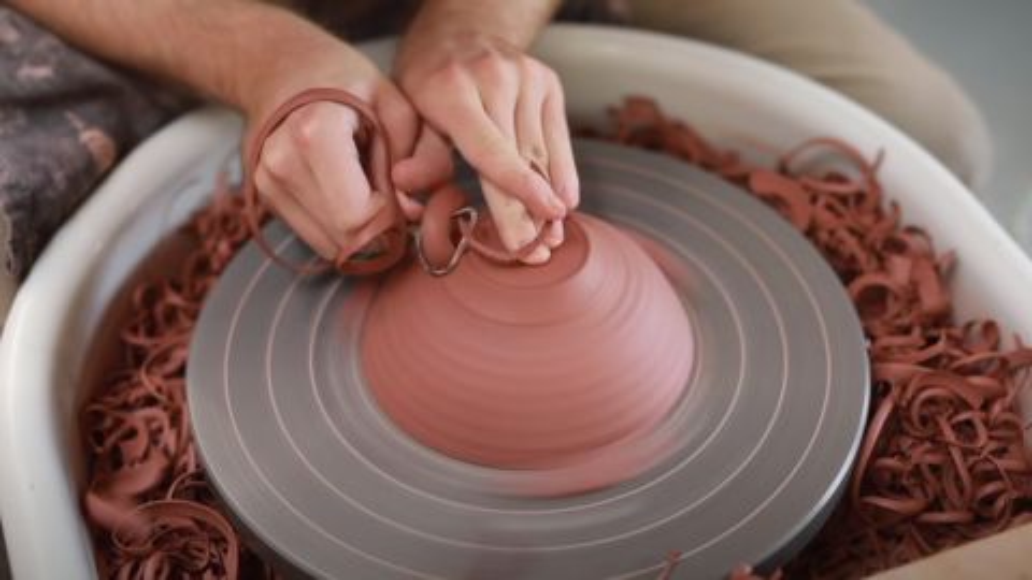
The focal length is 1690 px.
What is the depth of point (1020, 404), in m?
0.852
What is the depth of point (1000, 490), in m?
0.815
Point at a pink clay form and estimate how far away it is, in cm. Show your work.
Pixel: (534, 353)
Edge pixels: (366, 366), (693, 344)
Size in the image = √((693 − 366)² + (366 − 344)²) = 328 px
Real size ≈ 15.5 cm
Depth = focal length × real size / size in the image = 1690 × 15.5 / 328 = 79.9 cm
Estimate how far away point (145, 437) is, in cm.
85.6
